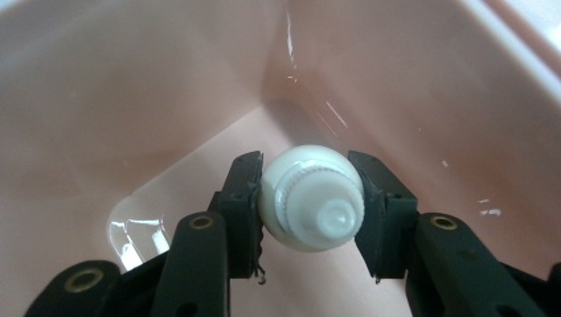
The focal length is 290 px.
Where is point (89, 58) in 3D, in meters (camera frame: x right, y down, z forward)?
(-0.054, -0.028, 0.081)

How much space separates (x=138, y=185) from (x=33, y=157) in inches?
2.96

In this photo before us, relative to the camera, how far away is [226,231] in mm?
75

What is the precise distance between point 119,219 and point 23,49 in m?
0.13

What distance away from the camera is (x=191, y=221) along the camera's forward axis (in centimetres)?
7.0

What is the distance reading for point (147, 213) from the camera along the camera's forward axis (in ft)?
0.56

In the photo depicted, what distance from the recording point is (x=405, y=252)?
7.7 cm

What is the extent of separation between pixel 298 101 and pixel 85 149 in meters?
0.12

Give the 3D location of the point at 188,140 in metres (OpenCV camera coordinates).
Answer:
(-0.053, -0.010, 0.166)

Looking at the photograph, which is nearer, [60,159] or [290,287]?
[60,159]

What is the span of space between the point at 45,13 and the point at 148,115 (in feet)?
0.19

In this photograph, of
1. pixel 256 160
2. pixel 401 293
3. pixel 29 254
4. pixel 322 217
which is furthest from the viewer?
pixel 401 293

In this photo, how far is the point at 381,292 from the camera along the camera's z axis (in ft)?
0.53

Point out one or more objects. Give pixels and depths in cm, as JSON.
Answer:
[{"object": "white bottle", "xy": [311, 197], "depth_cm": 7.6}]

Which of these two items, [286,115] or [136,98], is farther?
[286,115]

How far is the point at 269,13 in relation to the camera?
0.378ft

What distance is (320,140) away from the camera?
177mm

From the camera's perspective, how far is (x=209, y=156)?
17.8 centimetres
